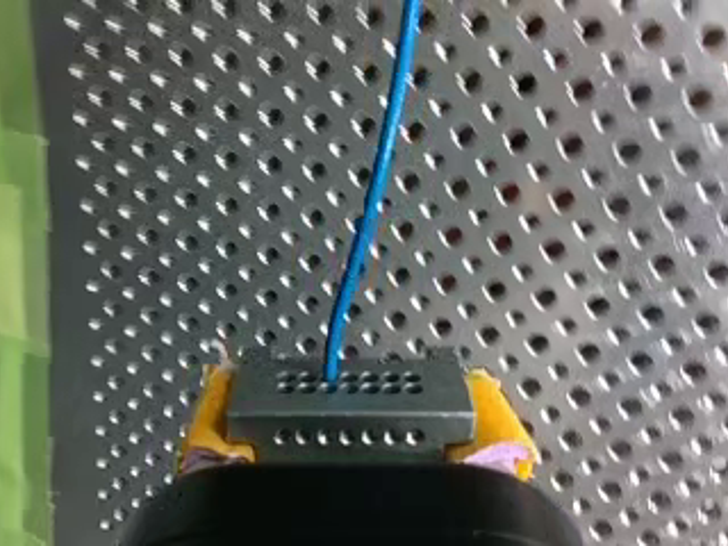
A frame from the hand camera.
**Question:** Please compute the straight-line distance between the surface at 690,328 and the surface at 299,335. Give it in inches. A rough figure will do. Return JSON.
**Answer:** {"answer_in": 6}

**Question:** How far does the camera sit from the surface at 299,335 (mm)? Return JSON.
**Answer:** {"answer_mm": 314}

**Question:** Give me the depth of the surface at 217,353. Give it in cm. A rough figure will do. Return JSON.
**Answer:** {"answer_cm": 33}

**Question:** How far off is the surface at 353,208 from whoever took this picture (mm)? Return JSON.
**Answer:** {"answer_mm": 290}

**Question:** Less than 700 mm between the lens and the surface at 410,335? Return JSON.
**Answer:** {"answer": true}

